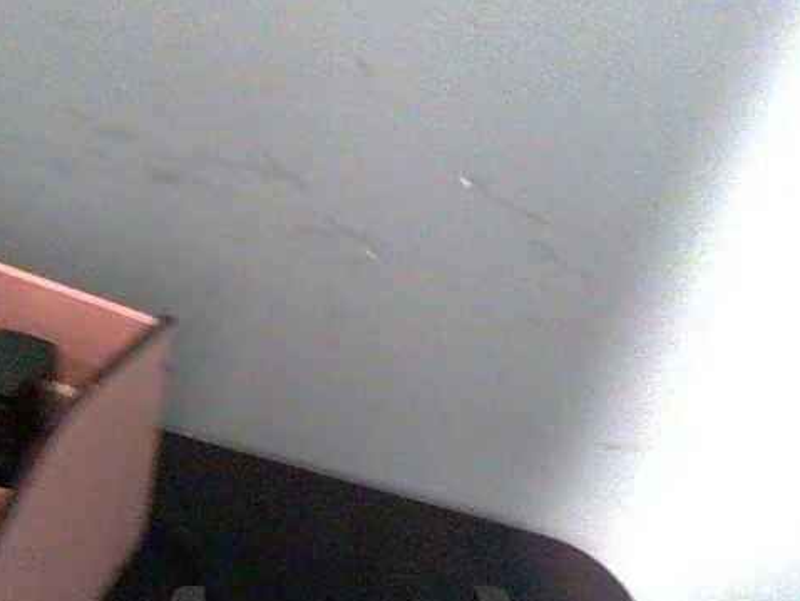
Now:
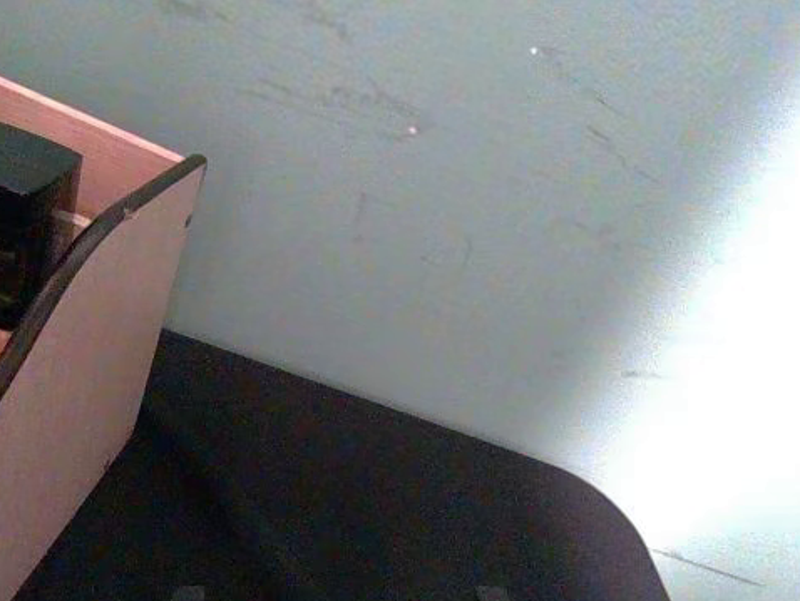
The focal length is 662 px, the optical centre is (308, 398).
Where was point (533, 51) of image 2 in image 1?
[463, 181]
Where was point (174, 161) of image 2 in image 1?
[148, 325]
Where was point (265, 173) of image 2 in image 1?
[248, 299]
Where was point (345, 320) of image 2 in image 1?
[334, 416]
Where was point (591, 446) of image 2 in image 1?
[582, 514]
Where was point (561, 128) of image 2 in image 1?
[500, 241]
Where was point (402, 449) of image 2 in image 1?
[393, 531]
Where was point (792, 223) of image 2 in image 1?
[732, 303]
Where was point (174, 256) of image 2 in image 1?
[156, 396]
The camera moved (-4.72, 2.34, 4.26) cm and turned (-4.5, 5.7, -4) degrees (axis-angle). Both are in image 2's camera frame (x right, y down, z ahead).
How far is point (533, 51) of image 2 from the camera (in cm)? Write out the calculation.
Match in image 1: (463, 181)
Lens distortion: small
Without the rotation = (463, 181) rotated by (4.5, -5.7, 4) degrees = (415, 136)
Shift in x = 415 - 533 = -118 px
Pixels from centre = 415 - 308 = 107 px
Depth = (focal length × move right - pixels from centre × move ahead) / shift = (662 × (-4.72) - 107 × 4.26) / (-118) = (-3124.64 - 455.82) / (-118) = -3580.46 / (-118) = 30.3 cm
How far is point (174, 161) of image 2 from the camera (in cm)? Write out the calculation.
Match in image 1: (148, 325)
Lens distortion: small
Without the rotation = (148, 325) rotated by (4.5, -5.7, 4) degrees = (81, 255)
Shift in y = 255 - 161 = 94 px
Pixels from centre = 255 - 398 = -143 px
Depth = (focal length × move down - pixels from centre × move ahead) / shift = (662 × 2.34 - (-143) × 4.26) / 94 = (1549.08 - (-609.18)) / 94 = 2158.26 / 94 = 23.0 cm
